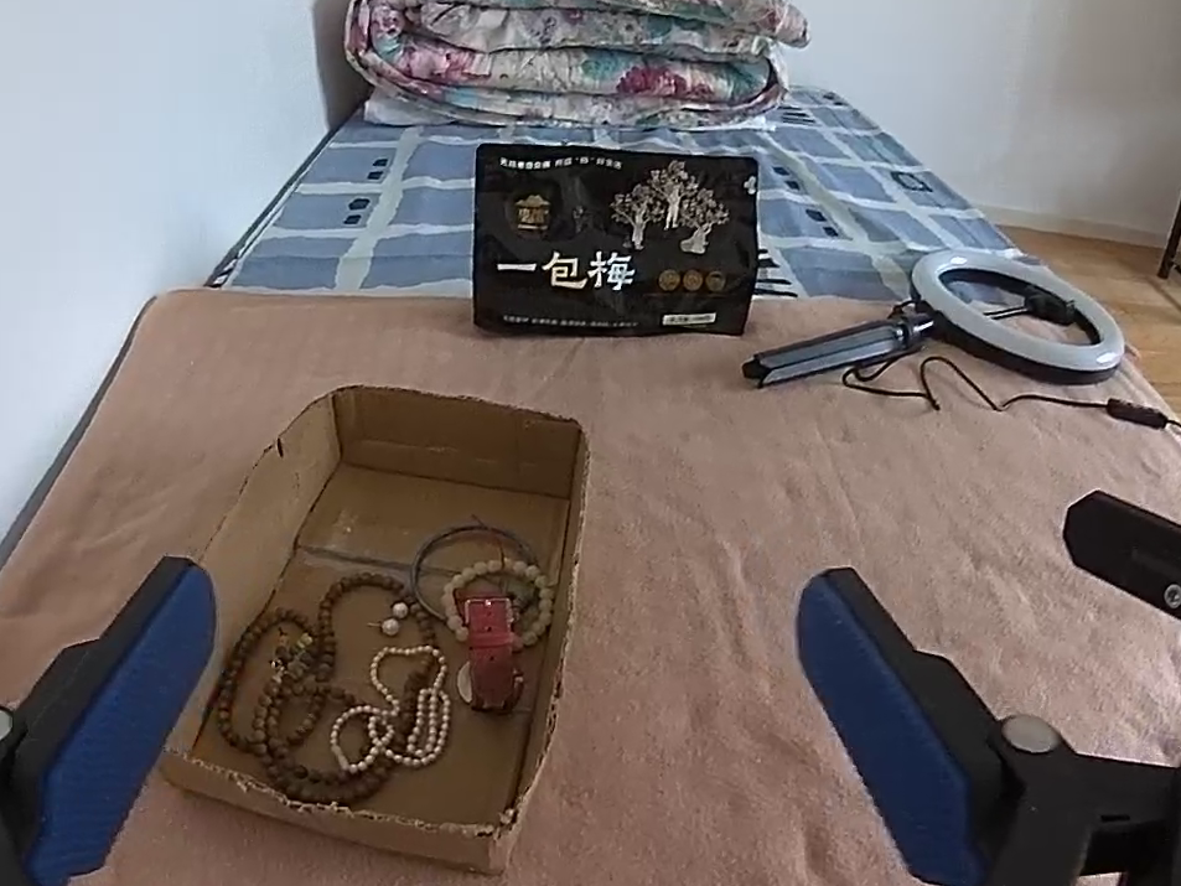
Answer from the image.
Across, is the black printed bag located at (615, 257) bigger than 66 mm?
yes
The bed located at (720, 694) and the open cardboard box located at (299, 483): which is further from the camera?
the open cardboard box
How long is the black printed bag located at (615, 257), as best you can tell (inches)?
9.5 in
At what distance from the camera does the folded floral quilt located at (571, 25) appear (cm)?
112.7 cm
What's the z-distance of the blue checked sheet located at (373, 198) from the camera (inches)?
37.6 in
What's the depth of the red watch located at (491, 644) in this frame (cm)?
31.9 cm
